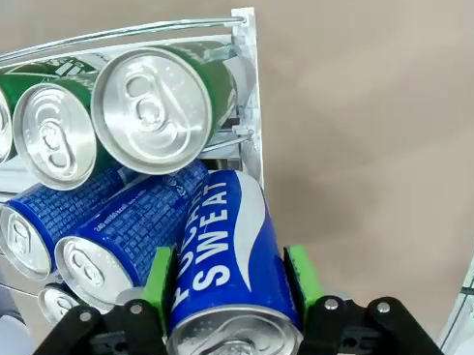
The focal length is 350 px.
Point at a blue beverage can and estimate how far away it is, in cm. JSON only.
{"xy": [230, 307], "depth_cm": 10.2}
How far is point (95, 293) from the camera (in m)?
0.178
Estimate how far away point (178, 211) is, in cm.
20.4
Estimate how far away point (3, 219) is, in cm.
17.7
